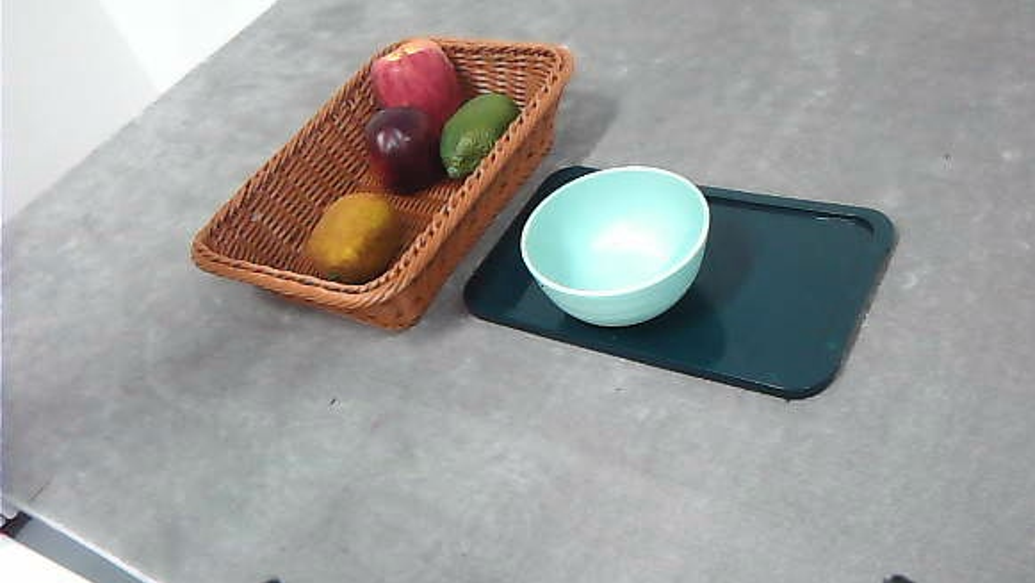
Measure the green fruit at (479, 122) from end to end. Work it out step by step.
Real size ≈ 7.1 cm
Edges: (444, 163), (504, 95)
Apparent size = √((504 − 444)² + (163 − 95)²) = 91 px
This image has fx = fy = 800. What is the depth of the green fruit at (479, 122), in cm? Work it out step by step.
Depth = focal length × real size / apparent size = 800 × 7.1 / 91 = 62.4 cm
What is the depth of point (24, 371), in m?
0.637
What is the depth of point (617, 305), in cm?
48.1
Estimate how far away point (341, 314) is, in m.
0.589
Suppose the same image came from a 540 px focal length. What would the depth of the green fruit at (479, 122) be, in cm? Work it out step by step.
Depth = focal length × real size / apparent size = 540 × 7.1 / 91 = 42.1 cm
